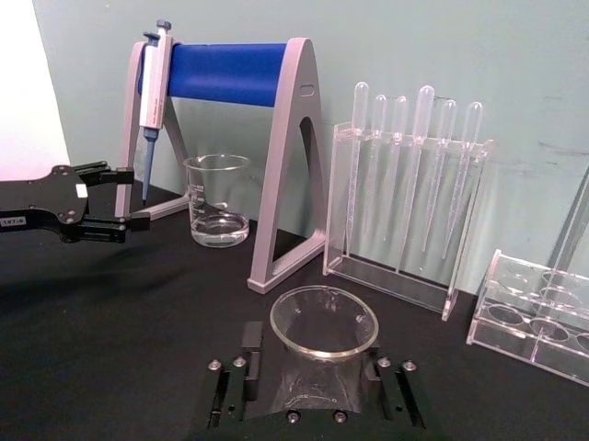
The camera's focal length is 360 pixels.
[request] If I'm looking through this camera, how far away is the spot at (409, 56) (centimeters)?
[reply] Depth: 38.9 centimeters.
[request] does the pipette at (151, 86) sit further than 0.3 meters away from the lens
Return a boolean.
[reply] True
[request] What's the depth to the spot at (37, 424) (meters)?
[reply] The depth is 0.259 meters.
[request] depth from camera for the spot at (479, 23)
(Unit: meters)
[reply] About 0.343 meters.
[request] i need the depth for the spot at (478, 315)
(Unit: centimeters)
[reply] The spot at (478, 315) sits about 34.0 centimeters away.
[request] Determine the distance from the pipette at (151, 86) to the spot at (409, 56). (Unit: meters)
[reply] About 0.317 meters apart.
